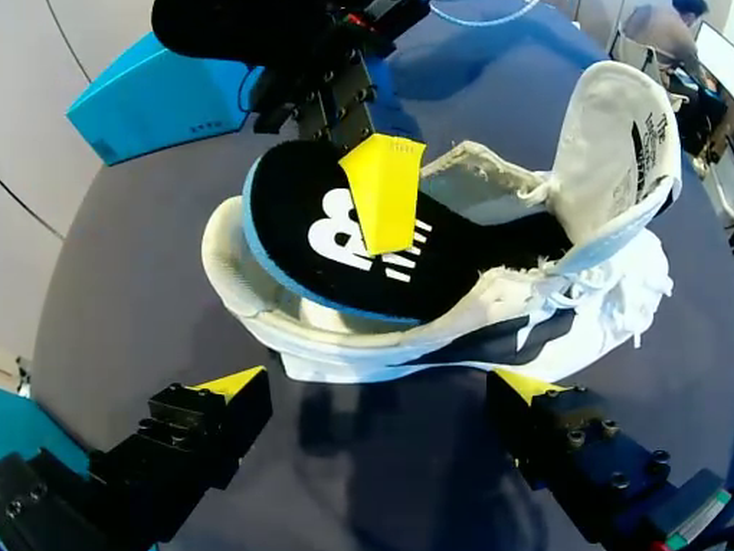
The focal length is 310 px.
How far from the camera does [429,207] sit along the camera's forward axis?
12.5 cm

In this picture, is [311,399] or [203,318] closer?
[311,399]

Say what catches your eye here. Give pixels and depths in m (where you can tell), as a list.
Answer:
- black insole [331, 243]: 0.096 m
- tongue [621, 143]

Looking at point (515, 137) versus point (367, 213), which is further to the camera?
point (515, 137)

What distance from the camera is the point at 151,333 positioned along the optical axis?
22.2 centimetres

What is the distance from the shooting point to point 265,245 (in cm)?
8.3

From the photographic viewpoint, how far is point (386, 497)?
156 mm

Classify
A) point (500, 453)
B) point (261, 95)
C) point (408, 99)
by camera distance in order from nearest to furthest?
1. point (261, 95)
2. point (500, 453)
3. point (408, 99)

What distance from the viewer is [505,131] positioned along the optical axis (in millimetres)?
268

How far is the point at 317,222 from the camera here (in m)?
0.094

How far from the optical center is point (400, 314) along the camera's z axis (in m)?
0.106

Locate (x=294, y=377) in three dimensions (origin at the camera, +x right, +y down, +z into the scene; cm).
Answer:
(-4.9, 6.8, 19.2)

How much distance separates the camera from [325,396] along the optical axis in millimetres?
189

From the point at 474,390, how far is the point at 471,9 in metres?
0.741

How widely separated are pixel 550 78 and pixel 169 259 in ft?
1.753

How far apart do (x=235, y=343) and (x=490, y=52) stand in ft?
1.668

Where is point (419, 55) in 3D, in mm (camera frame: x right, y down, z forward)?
(73, -318, 353)
